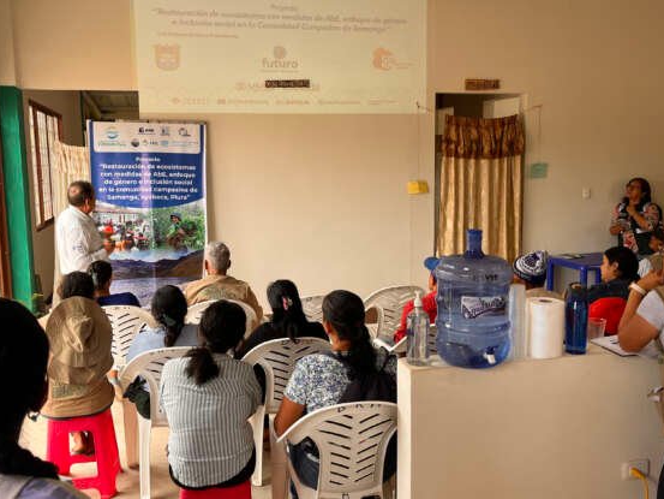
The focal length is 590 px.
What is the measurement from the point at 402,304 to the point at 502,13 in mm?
3201

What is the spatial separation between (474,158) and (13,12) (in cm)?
405

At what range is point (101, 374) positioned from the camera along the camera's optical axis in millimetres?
2441

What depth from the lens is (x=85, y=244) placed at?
13.1 ft

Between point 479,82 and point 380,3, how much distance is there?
1.53m

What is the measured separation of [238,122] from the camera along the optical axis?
506cm

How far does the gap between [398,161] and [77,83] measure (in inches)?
109

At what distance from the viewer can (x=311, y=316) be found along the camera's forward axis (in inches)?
133

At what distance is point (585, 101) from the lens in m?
5.56

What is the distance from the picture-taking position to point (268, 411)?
101 inches

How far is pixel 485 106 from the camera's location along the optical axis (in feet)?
19.9

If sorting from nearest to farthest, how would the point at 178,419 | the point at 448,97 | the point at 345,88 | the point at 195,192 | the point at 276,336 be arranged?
1. the point at 178,419
2. the point at 276,336
3. the point at 345,88
4. the point at 195,192
5. the point at 448,97

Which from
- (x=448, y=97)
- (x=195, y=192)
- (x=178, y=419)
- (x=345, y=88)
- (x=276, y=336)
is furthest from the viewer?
(x=448, y=97)

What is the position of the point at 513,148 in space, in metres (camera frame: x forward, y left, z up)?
(5.49, -1.68, 0.94)

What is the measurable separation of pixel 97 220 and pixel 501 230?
3603 mm

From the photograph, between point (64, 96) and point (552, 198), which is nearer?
point (552, 198)

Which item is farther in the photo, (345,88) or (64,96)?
(64,96)

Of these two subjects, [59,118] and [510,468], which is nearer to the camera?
[510,468]

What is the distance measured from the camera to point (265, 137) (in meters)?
5.13

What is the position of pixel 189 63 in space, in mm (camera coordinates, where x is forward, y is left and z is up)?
(3920, 957, 1245)

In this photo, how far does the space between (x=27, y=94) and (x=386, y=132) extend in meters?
3.23

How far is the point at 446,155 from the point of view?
5.45 meters

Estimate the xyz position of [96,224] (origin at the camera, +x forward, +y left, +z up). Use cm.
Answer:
(487, 196, 21)
